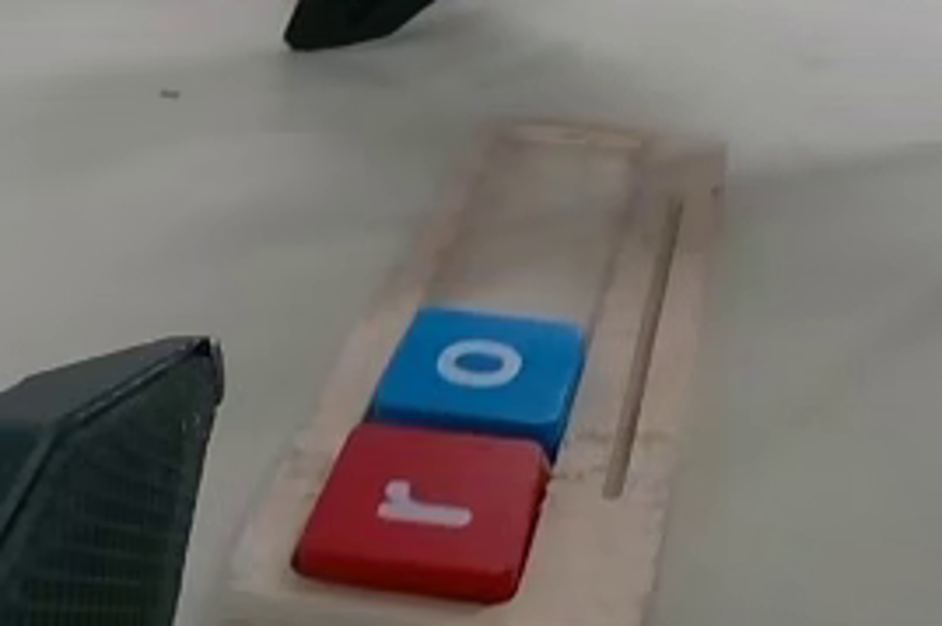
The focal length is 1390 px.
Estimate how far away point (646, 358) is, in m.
0.280
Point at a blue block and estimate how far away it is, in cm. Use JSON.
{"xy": [485, 372], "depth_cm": 26.3}
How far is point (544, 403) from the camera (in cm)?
25.2
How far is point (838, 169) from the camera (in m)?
0.368
